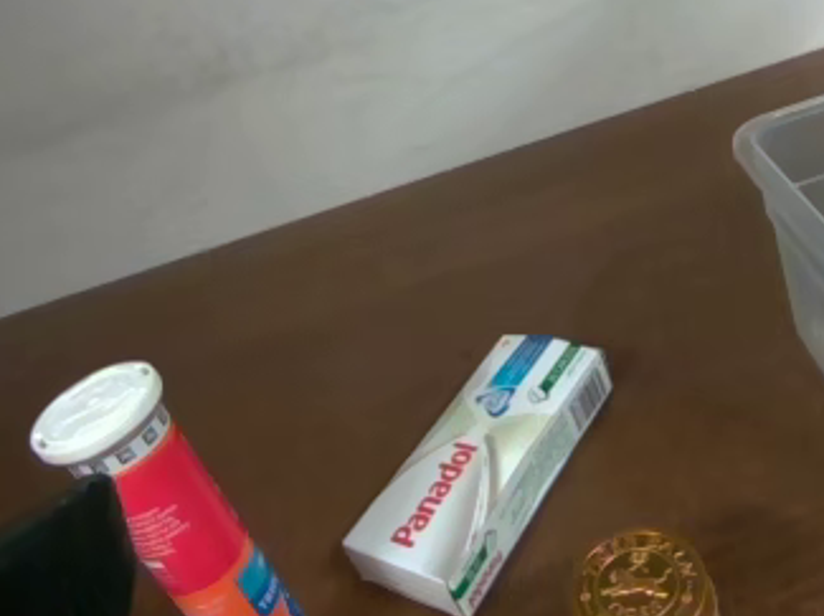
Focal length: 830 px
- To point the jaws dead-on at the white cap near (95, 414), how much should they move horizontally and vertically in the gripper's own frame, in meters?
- To center the white cap near (95, 414) on the tool axis, the gripper moves 0.108 meters to the left and 0.059 meters down.
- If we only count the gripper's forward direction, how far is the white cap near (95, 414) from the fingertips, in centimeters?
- Around 9.0 centimeters forward.
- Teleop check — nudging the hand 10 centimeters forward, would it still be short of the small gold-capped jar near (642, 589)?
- no
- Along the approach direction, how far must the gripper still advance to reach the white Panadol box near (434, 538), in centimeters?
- 13.9 centimeters along the approach axis.
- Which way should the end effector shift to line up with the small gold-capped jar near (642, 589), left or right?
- Right.
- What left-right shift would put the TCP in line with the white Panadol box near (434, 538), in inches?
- Best guess: 1.4 inches to the left.
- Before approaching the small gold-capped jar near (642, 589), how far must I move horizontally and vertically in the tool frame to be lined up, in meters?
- Aligning the claw with the small gold-capped jar near (642, 589) in the gripper frame takes 0.029 meters to the right and 0.108 meters down.
